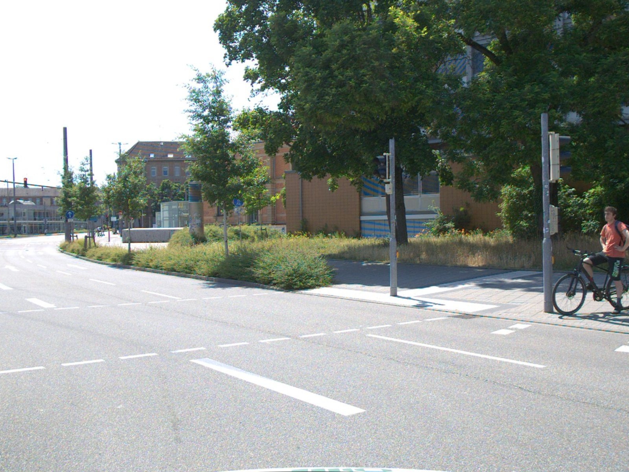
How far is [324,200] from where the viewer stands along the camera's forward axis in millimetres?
43361

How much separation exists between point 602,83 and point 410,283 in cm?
881

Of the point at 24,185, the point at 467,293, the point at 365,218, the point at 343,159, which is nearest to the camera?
the point at 467,293

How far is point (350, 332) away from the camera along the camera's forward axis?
999cm

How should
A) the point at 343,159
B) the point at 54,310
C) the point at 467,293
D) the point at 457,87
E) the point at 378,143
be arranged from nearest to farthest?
the point at 54,310
the point at 467,293
the point at 457,87
the point at 378,143
the point at 343,159

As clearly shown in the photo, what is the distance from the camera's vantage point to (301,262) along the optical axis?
17679mm

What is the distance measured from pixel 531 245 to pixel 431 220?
1416cm

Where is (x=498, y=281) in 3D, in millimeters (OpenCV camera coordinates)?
(4731, 1111, 16365)

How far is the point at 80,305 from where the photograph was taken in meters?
14.0

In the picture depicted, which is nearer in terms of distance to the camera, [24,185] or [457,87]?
[457,87]

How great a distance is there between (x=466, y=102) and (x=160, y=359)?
637 inches

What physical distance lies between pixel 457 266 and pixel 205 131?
935 cm

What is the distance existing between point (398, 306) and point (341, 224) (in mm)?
29373

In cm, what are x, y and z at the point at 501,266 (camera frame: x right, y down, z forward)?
(581, 91, 1976)

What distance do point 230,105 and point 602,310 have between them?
13.4m

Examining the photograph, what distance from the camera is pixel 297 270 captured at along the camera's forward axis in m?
17.4

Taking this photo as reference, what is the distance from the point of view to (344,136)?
24.2 meters

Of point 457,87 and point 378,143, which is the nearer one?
point 457,87

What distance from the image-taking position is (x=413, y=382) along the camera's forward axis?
6.64m

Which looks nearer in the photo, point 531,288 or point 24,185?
point 531,288

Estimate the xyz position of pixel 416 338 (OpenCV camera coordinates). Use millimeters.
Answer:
(1517, 1456, 9478)

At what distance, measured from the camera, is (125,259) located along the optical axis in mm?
30382

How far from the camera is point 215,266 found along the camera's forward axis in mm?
20951
